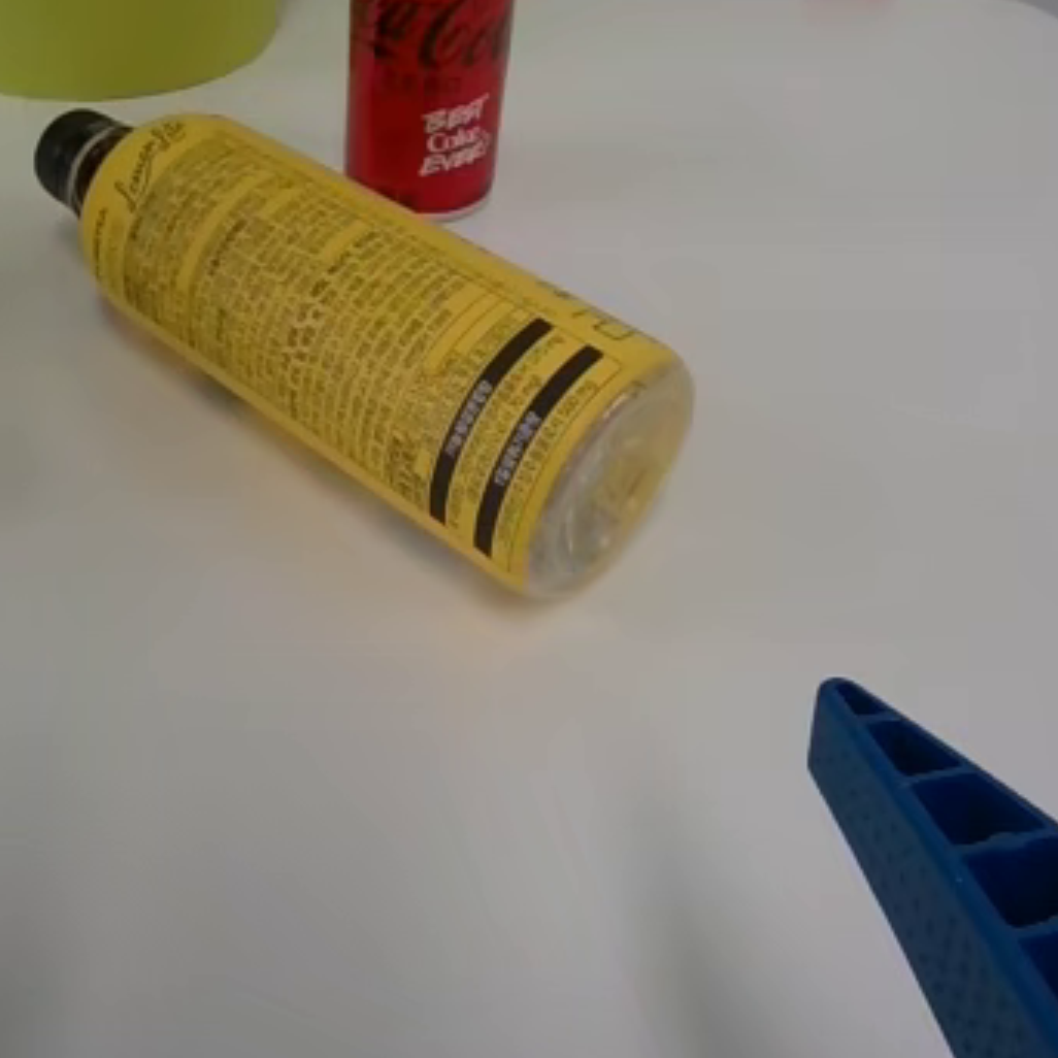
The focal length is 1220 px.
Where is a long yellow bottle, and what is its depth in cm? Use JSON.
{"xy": [530, 431], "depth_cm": 24.7}
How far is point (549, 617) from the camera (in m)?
0.28
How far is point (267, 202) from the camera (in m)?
0.30
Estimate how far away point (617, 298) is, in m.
0.38
